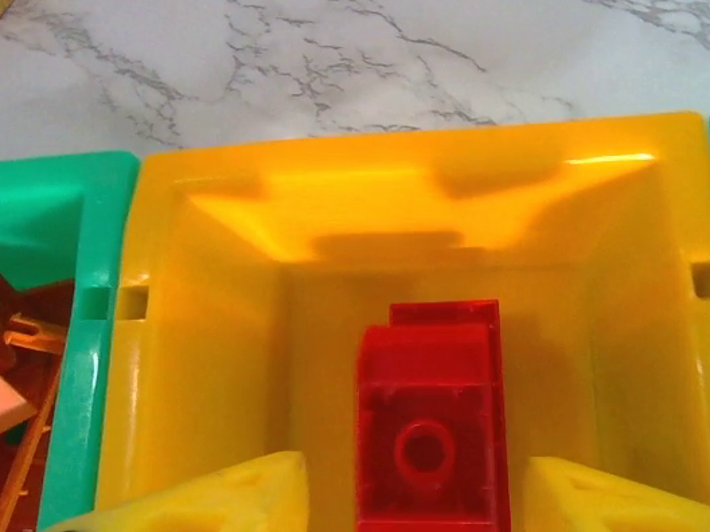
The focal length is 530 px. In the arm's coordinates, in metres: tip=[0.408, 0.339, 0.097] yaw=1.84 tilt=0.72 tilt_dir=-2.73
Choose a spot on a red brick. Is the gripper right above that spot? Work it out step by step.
Red brick: pixel (428, 449)
Going straight down, the gripper lands at: (433, 470)
Gap right in the image ≈ -0.001 m
Gap up in the image ≈ 0.004 m
Image right, in the arm's axes = (cos(yaw), sin(yaw)) = (cos(1.84), sin(1.84)) = (-0.266, 0.964)
Image up, in the arm's axes = (-sin(yaw), cos(yaw)) = (-0.964, -0.266)
Move = gap right × image right + gap up × image up = -0.001 × (-0.266, 0.964) + 0.004 × (-0.964, -0.266) = (-0.004, -0.002) m
New position = tip + move = (0.408, 0.339) + (-0.004, -0.002) = (0.404, 0.337) m
Distance to move = √((-0.004)² + (-0.002)²) = 0.004 m
Lined up (within 0.02 m)? 0.004 < 0.02, so yes
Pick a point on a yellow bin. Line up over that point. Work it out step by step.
Yellow bin: pixel (428, 173)
Going straight down, the gripper lands at: (433, 470)
Gap right in the image ≈ 0.003 m
Gap up in the image ≈ 0.058 m
Image right, in the arm's axes = (cos(yaw), sin(yaw)) = (cos(1.84), sin(1.84)) = (-0.266, 0.964)
Image up, in the arm's axes = (-sin(yaw), cos(yaw)) = (-0.964, -0.266)
Move = gap right × image right + gap up × image up = 0.003 × (-0.266, 0.964) + 0.058 × (-0.964, -0.266) = (-0.057, -0.013) m
New position = tip + move = (0.408, 0.339) + (-0.057, -0.013) = (0.351, 0.326) m
Distance to move = √((-0.057)² + (-0.013)²) = 0.058 m
Lined up before moving (within 0.02 m)? 0.058 ≥ 0.02, so no
